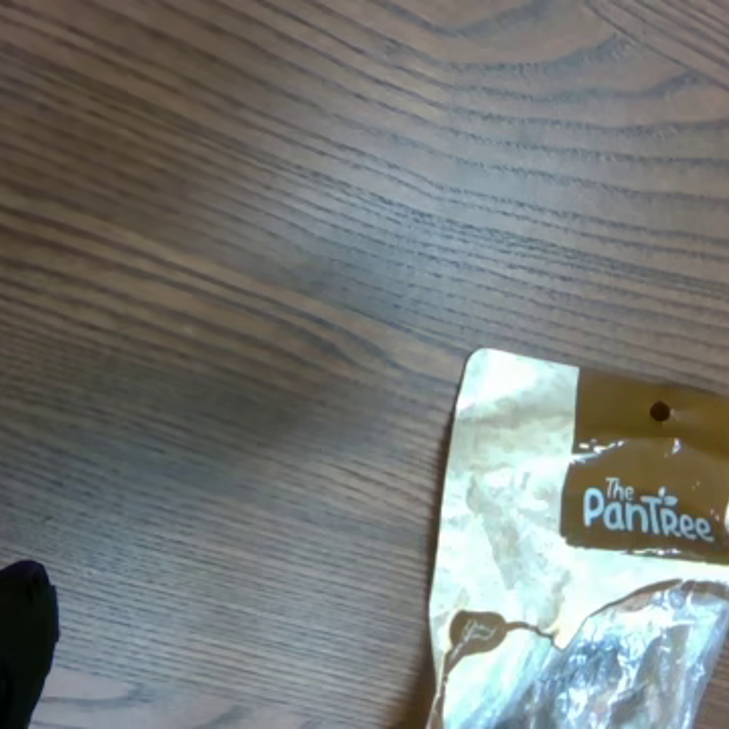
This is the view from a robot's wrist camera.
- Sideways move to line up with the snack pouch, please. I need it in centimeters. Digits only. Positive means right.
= 9.4
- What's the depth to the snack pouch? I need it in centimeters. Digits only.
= 25.7
